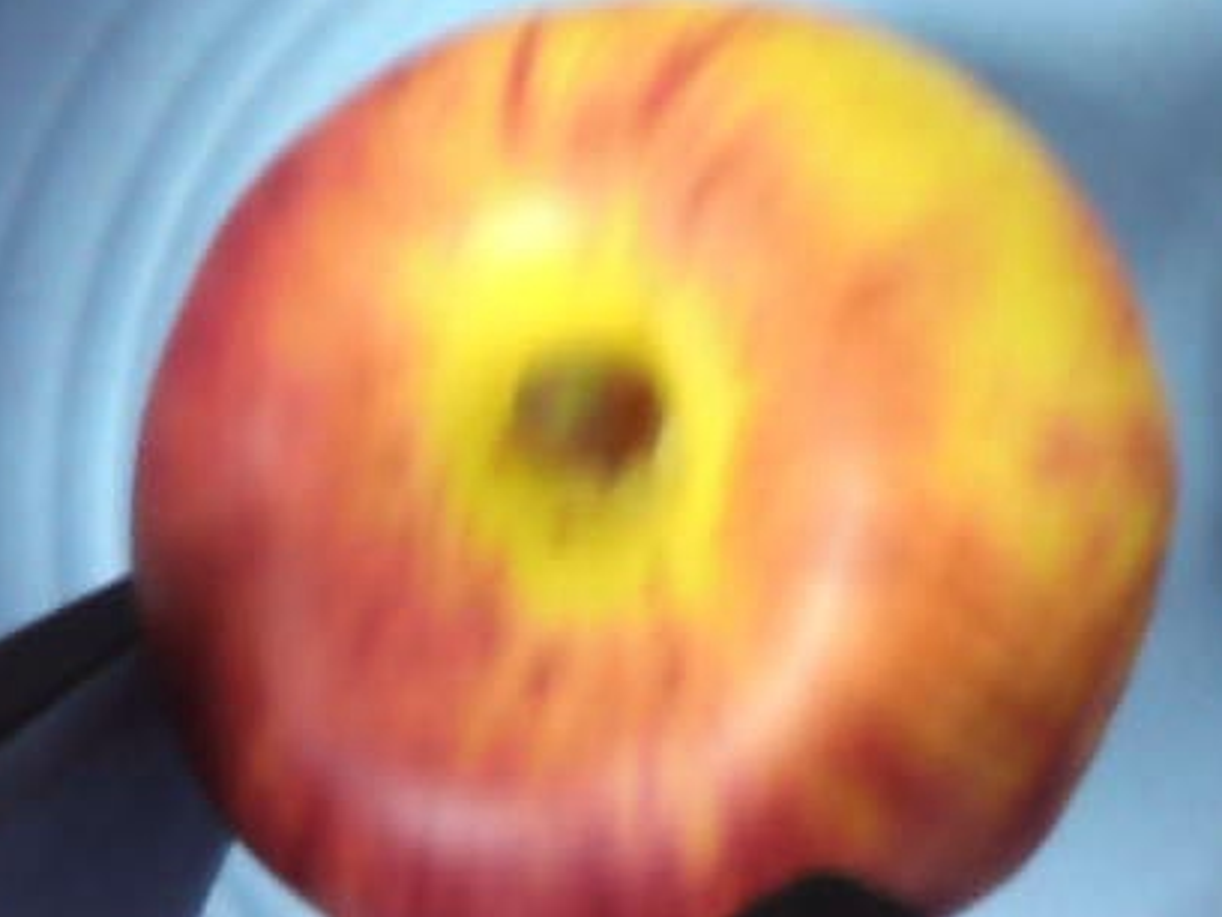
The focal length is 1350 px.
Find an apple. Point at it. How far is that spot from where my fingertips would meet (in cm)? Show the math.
Where the fingertips would meet: at (804, 529), depth: about 13.4 cm
Apple: at (657, 454), depth: about 7.5 cm
Forward = object depth - fingertip depth = 7.5 - 13.4 = -5.9 cm
Right of the fingertips: about -0.8 cm
Down from the fingertips: about -1.6 cm
Straight-line distance = sqrt(forward^2 + right^2 + down^2) = sqrt((-5.9)^2 + (-0.8)^2 + (-1.6)^2) = 6.2 cm
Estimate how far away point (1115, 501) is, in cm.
7.7
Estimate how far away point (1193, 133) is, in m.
0.14
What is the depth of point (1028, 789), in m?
0.08
